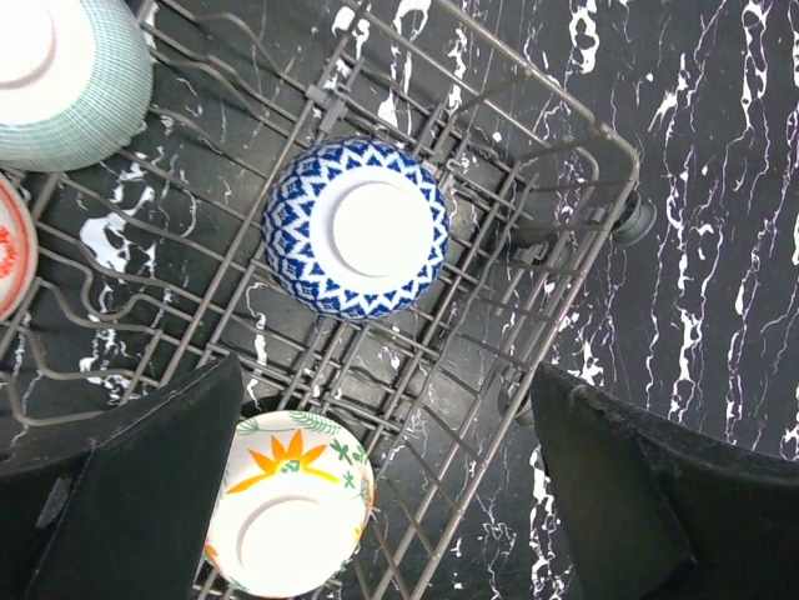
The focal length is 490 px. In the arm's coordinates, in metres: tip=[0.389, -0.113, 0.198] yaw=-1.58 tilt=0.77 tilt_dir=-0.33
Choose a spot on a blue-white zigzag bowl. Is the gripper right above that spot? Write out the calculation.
Blue-white zigzag bowl: pixel (357, 228)
Where the gripper would land: (317, 302)
Offset right in the image ≈ 0.018 m
Offset up in the image ≈ 0.042 m
Image right, in the arm's axes = (cos(yaw), sin(yaw)) = (cos(-1.58), sin(-1.58)) = (-0.009, -1.000)
Image up, in the arm's axes = (-sin(yaw), cos(yaw)) = (1.000, -0.009)
Move = offset right × image right + offset up × image up = 0.018 × (-0.009, -1.000) + 0.042 × (1.000, -0.009) = (0.042, -0.018) m
Target = tip + move = (0.389, -0.113) + (0.042, -0.018) = (0.431, -0.131) m
Length of the move = √(0.042² + (-0.018)²) = 0.046 m
Lined up (within 0.02 m)? 0.046 ≥ 0.02, so no
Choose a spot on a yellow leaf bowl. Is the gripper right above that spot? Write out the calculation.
Yellow leaf bowl: pixel (287, 519)
Where the gripper would land: (317, 302)
Offset right in the image ≈ -0.022 m
Offset up in the image ≈ -0.116 m
Image right, in the arm's axes = (cos(yaw), sin(yaw)) = (cos(-1.58), sin(-1.58)) = (-0.009, -1.000)
Image up, in the arm's axes = (-sin(yaw), cos(yaw)) = (1.000, -0.009)
Move = offset right × image right + offset up × image up = -0.022 × (-0.009, -1.000) + (-0.116) × (1.000, -0.009) = (-0.116, 0.023) m
Target = tip + move = (0.389, -0.113) + (-0.116, 0.023) = (0.273, -0.090) m
Length of the move = √((-0.116)² + 0.023²) = 0.118 m
Lined up (within 0.02 m)? 0.118 ≥ 0.02, so no
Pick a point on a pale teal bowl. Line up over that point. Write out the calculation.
Pale teal bowl: pixel (70, 79)
Where the gripper would land: (317, 302)
Offset right in the image ≈ -0.113 m
Offset up in the image ≈ 0.109 m
Image right, in the arm's axes = (cos(yaw), sin(yaw)) = (cos(-1.58), sin(-1.58)) = (-0.009, -1.000)
Image up, in the arm's axes = (-sin(yaw), cos(yaw)) = (1.000, -0.009)
Move = offset right × image right + offset up × image up = -0.113 × (-0.009, -1.000) + 0.109 × (1.000, -0.009) = (0.110, 0.112) m
Target = tip + move = (0.389, -0.113) + (0.110, 0.112) = (0.499, -0.001) m
Length of the move = √(0.110² + 0.112²) = 0.157 m
Lined up already (within 0.02 m)? 0.157 ≥ 0.02, so no
